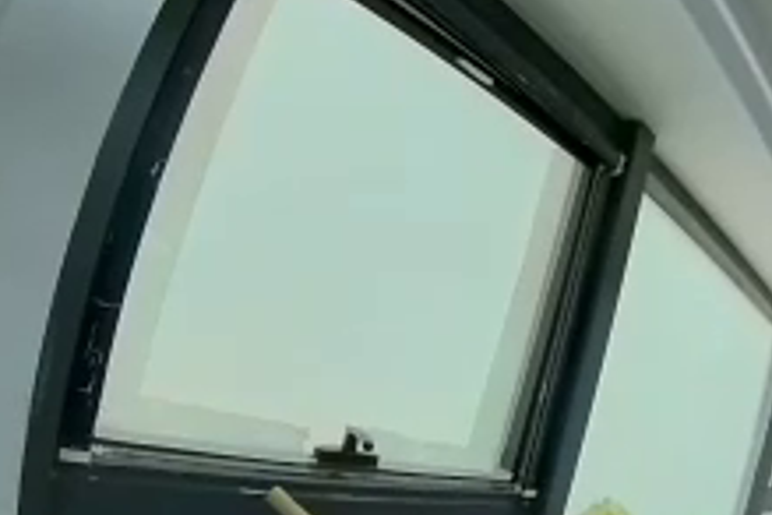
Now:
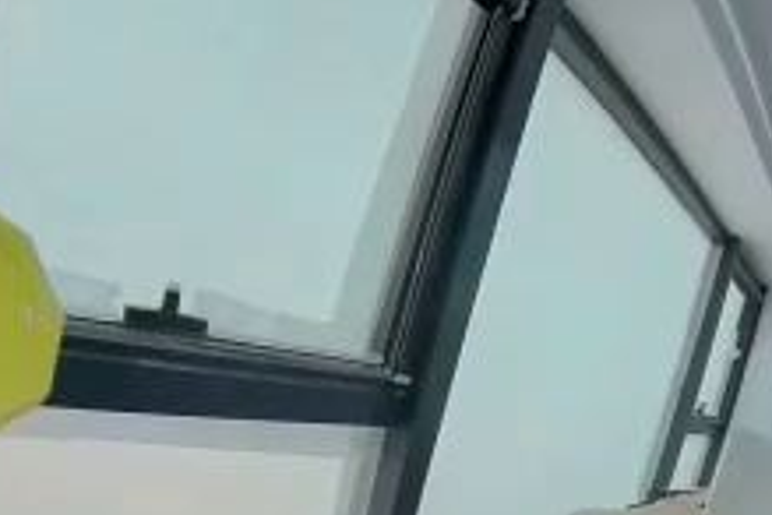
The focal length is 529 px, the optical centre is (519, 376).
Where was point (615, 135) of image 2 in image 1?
[697, 255]
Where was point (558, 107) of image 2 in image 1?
[651, 240]
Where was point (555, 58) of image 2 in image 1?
[648, 200]
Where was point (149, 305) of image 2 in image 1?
[333, 446]
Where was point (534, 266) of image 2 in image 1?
[629, 379]
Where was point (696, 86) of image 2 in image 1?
[766, 209]
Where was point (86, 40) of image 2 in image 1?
[279, 225]
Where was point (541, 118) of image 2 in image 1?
[638, 253]
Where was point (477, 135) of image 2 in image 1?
[588, 279]
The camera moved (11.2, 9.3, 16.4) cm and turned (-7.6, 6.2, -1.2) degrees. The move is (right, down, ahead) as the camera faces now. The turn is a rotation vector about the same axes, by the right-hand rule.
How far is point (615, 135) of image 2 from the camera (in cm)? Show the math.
Same point in image 1: (697, 255)
Lens distortion: too large to triangulate
Depth ≈ 143.6 cm
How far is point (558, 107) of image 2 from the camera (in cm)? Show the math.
Same point in image 1: (651, 240)
Lens distortion: too large to triangulate
Depth ≈ 119.3 cm
